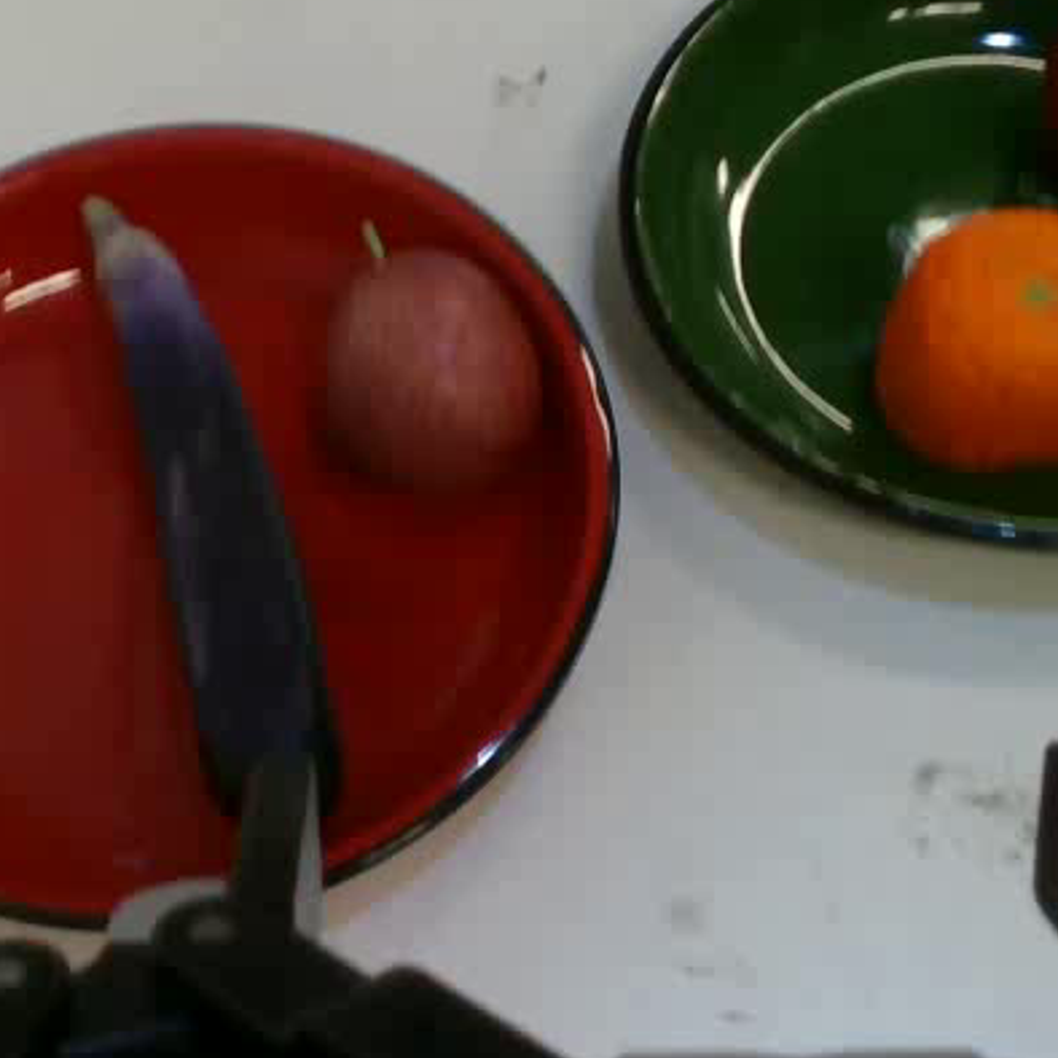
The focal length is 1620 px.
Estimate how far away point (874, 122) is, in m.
0.507
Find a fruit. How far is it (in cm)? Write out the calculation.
Position in the image: (1005, 347)
Endpoints: (986, 471), (1027, 211)
Size in the image = √((1027 − 986)² + (471 − 211)²) = 263 px
Physical size ≈ 6.9 cm
Depth = focal length × physical size ÷ size in the image = 1620 × 6.9 ÷ 263 = 42.5 cm
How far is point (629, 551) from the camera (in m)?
0.453
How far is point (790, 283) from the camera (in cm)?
48.3
